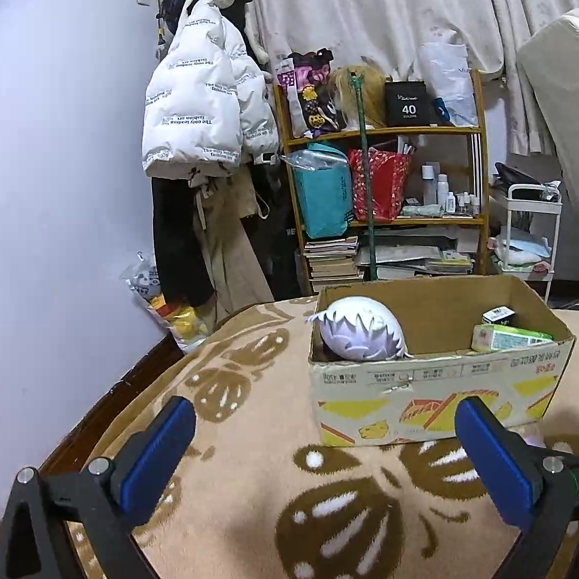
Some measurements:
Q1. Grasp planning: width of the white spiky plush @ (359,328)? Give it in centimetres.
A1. 5.6

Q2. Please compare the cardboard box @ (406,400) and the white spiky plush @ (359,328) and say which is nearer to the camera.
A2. white spiky plush

